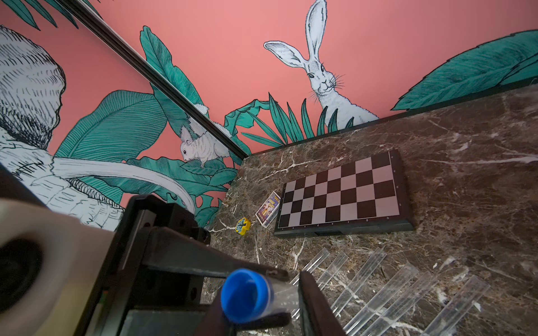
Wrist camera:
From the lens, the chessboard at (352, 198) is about 0.368 m away.
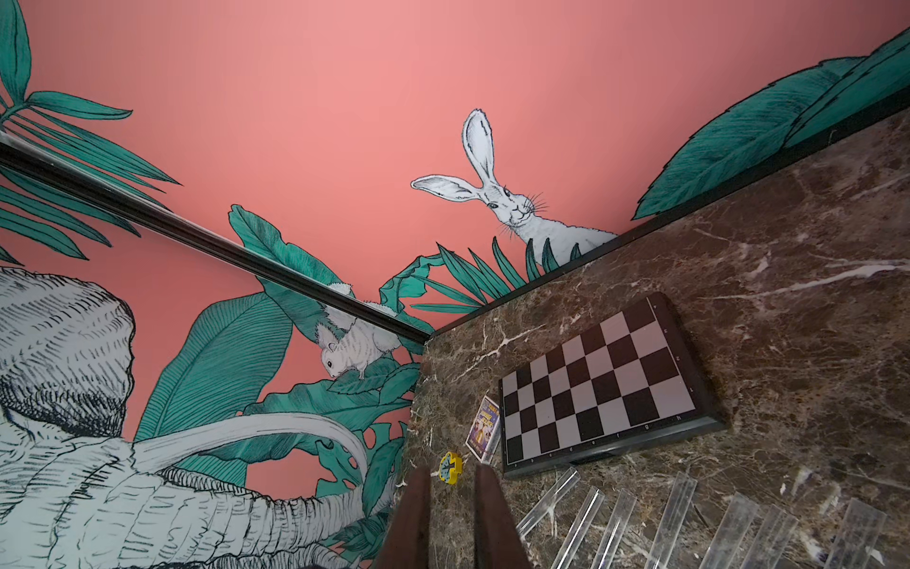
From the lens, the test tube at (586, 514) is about 0.370 m away.
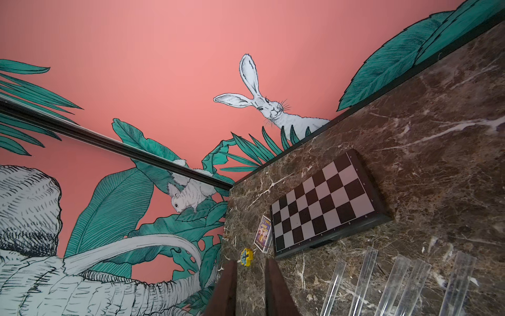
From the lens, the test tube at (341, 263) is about 0.344 m away.
